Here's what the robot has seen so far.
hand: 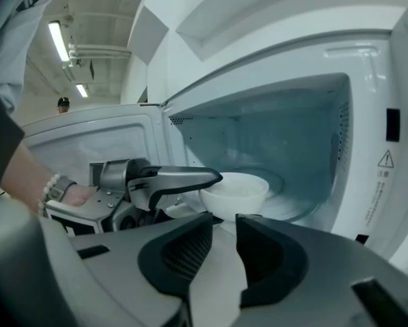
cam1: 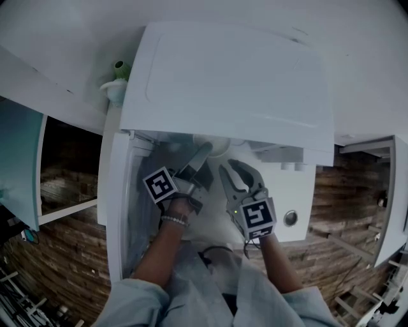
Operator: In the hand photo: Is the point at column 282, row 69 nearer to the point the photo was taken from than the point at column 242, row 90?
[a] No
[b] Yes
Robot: [b]
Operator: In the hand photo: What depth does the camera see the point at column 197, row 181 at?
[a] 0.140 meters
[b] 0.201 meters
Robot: [a]
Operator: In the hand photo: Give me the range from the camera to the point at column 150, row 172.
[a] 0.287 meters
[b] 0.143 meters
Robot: [b]
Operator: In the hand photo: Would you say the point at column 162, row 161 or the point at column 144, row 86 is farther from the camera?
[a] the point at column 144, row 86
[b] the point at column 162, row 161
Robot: [a]
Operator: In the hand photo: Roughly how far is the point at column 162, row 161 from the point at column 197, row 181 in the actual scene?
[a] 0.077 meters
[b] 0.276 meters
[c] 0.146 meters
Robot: [c]
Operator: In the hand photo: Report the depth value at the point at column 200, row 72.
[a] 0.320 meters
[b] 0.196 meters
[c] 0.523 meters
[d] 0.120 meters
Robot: [c]
